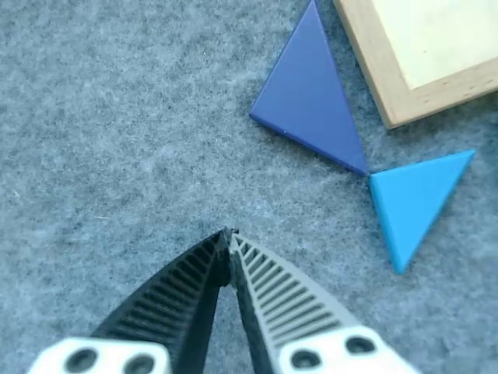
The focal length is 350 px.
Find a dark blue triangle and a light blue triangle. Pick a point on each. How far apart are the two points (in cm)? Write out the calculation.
Dark blue triangle: at (311, 102), depth: about 12.2 cm
Light blue triangle: at (412, 202), depth: about 11.4 cm
Gap in the image plane: about 4.6 cm
Depth gap = 12.2 - 11.4 = 0.8 cm
Straight-line distance = sqrt(gap in the image plane^2 + depth gap^2) = sqrt(4.6^2 + 0.8^2) = 4.7 cm
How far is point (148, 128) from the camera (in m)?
0.14
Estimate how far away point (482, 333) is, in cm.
11.5
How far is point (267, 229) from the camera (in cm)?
13.1
